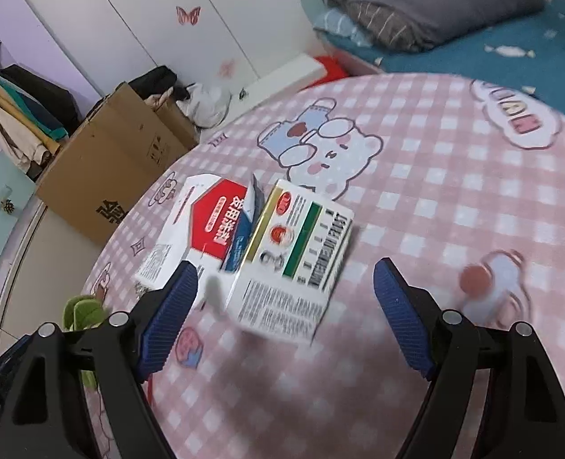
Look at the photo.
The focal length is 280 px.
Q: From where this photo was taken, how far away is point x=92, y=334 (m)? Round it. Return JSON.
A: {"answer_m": 0.07}
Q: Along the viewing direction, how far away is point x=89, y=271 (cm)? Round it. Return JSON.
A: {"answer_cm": 87}
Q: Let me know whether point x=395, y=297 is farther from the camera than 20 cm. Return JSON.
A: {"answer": false}
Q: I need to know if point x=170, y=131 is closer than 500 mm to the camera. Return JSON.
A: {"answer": false}
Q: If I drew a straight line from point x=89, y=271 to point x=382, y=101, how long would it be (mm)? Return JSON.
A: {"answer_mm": 1098}
